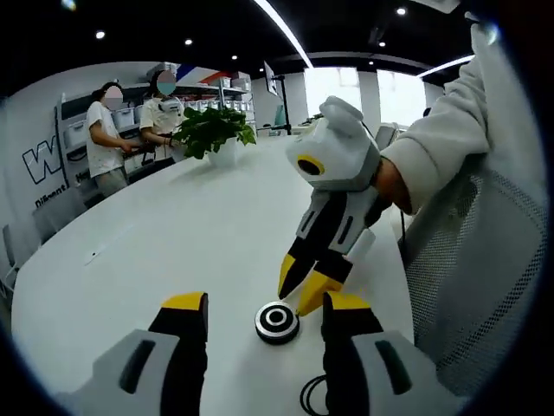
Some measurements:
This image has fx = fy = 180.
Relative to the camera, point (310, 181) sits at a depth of 192 mm.
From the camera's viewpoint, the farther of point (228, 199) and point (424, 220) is point (228, 199).
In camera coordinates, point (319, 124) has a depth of 145 mm.
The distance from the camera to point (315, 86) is 4109 mm.
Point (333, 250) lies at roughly 151 mm from the camera.
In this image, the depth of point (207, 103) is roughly 2654 mm.
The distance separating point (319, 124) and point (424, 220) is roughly 219 mm.
